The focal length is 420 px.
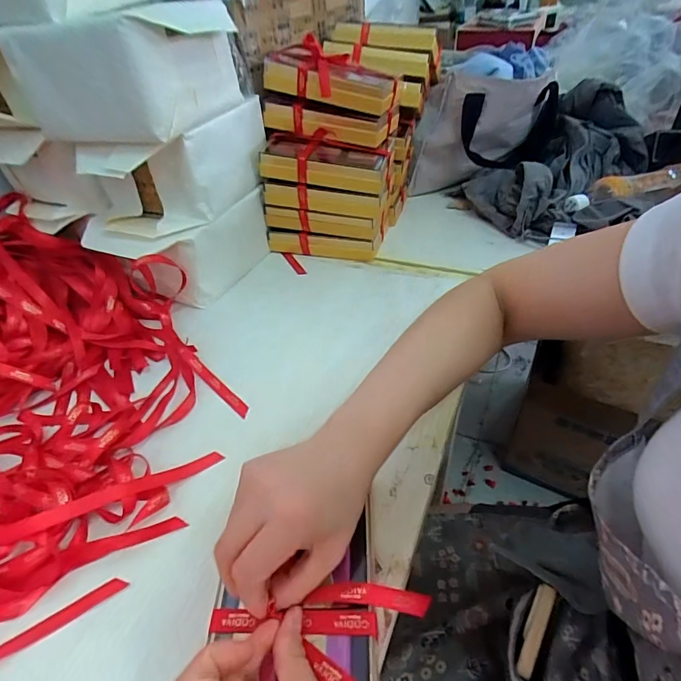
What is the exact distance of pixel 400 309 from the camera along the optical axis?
0.543 m

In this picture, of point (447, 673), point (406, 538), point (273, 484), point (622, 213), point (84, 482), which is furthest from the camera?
point (622, 213)

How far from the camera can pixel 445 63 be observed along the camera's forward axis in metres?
0.752

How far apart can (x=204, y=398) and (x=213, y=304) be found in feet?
0.515

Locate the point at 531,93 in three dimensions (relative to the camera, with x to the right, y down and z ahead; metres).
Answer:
(0.300, -0.387, 0.651)

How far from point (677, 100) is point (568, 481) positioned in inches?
32.56

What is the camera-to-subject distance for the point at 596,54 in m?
0.751

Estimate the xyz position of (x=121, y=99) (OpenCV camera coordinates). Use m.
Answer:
(-0.218, -0.240, 0.413)

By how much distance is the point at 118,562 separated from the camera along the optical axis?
1.123ft

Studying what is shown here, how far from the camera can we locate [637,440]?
0.305 metres

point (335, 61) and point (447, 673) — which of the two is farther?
point (335, 61)

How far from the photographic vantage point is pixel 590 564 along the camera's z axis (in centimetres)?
41.3

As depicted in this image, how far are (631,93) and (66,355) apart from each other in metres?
0.942

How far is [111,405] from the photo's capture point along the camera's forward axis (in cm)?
46.3

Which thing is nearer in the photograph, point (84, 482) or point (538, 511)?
point (84, 482)

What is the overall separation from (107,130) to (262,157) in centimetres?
18.6

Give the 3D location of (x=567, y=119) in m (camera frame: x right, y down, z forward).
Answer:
(0.368, -0.360, 0.675)

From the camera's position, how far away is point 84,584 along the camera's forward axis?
0.332 m

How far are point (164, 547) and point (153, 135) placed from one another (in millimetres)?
391

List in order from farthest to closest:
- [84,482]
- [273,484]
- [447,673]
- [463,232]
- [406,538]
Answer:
[463,232] → [447,673] → [84,482] → [406,538] → [273,484]

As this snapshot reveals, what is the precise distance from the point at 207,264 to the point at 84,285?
16.3cm

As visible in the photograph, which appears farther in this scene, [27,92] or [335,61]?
[335,61]

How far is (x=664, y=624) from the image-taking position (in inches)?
9.41
